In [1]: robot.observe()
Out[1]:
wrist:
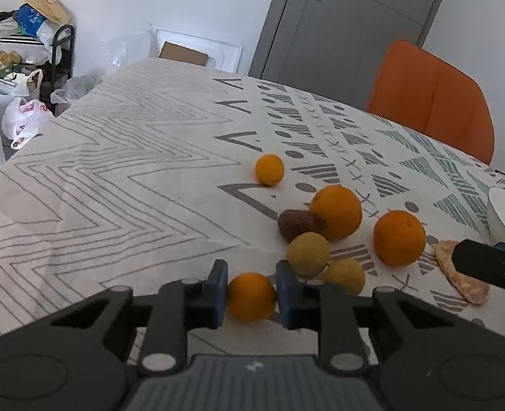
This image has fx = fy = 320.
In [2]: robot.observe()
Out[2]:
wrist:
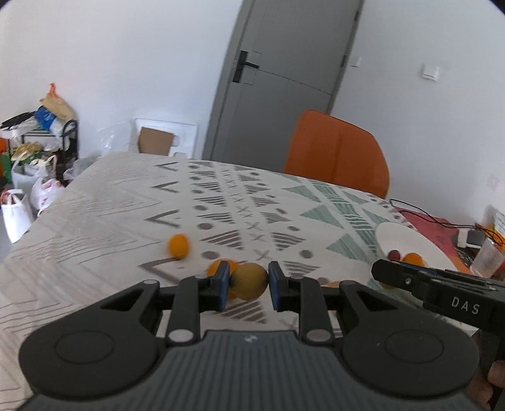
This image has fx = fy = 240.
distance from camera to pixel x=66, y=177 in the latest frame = 119.8cm
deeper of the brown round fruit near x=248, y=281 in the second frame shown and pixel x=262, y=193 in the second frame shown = pixel x=262, y=193 in the second frame shown
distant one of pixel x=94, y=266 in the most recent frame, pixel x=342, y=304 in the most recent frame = pixel x=94, y=266 in the most recent frame
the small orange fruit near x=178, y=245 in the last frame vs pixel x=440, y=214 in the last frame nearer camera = the small orange fruit near x=178, y=245 in the last frame
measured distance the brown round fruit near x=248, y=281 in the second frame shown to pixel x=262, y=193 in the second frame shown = 29.3cm
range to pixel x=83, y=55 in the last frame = 104.7cm
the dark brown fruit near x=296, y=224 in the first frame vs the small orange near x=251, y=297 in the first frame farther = the dark brown fruit
